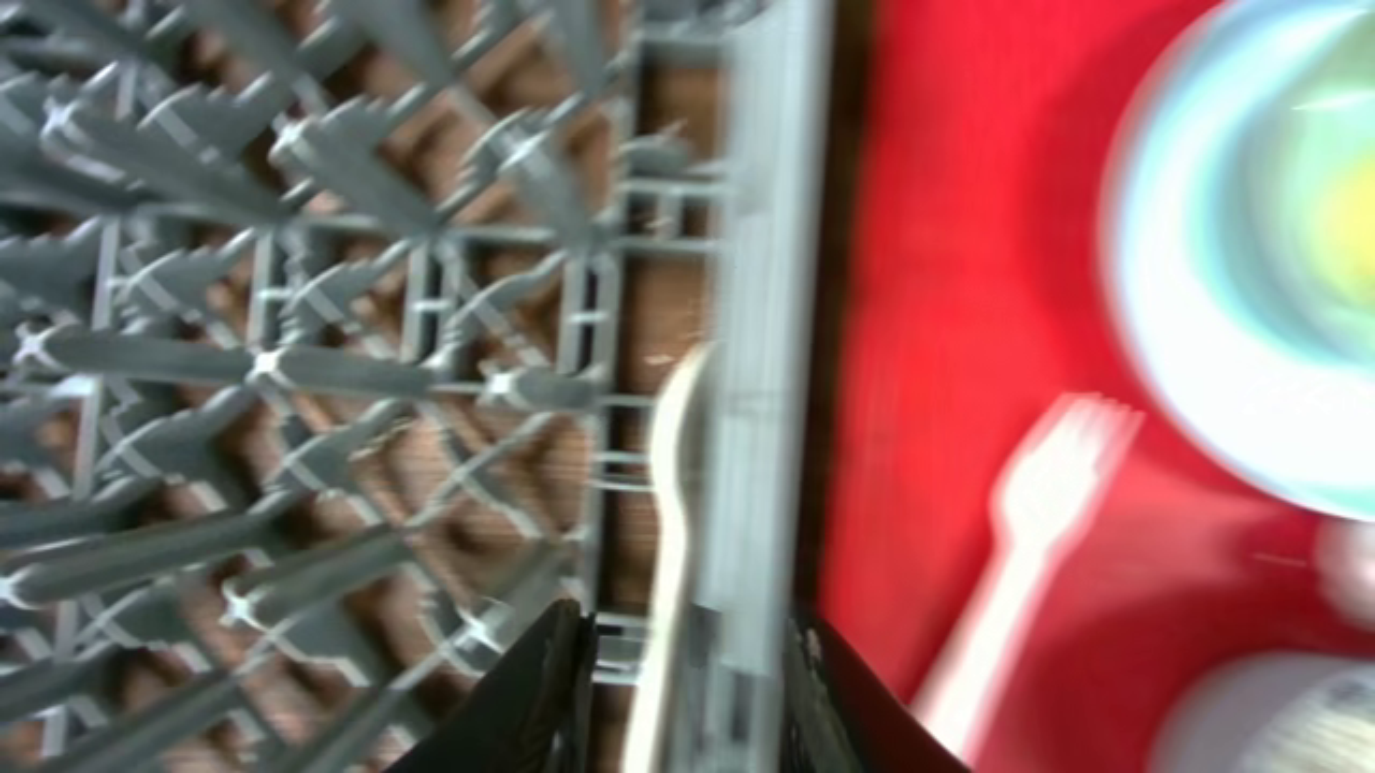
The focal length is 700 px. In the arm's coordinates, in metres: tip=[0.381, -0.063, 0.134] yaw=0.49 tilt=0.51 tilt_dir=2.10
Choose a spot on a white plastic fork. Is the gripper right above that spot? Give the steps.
White plastic fork: pixel (1066, 458)
Going straight down, the gripper lands at: (695, 522)
Offset right in the image ≈ 0.126 m
Offset up in the image ≈ 0.019 m
Image right, in the arm's axes = (cos(yaw), sin(yaw)) = (cos(0.49), sin(0.49)) = (0.882, 0.471)
Image up, in the arm's axes = (-sin(yaw), cos(yaw)) = (-0.471, 0.882)
Move = offset right * image right + offset up * image up = 0.126 * (0.882, 0.471) + 0.019 * (-0.471, 0.882) = (0.102, 0.076) m
Target = tip + move = (0.381, -0.063) + (0.102, 0.076) = (0.483, 0.013) m
Length of the move = sqrt(0.102^2 + 0.076^2) = 0.127 m
Lined up (within 0.02 m)? 0.127 >= 0.02, so no
